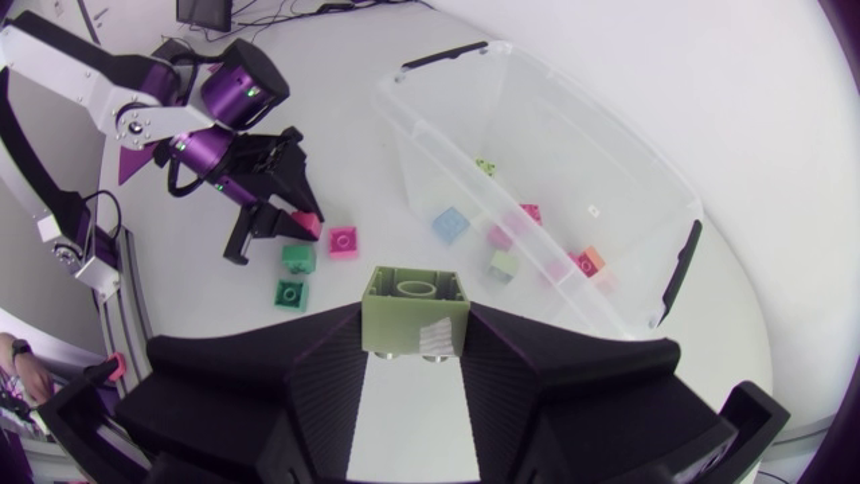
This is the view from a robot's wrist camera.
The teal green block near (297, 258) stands 3cm high.
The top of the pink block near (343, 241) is 2cm above the table.
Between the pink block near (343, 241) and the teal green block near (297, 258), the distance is 6cm.
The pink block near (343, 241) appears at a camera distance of 34cm.
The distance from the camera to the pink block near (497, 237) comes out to 23cm.
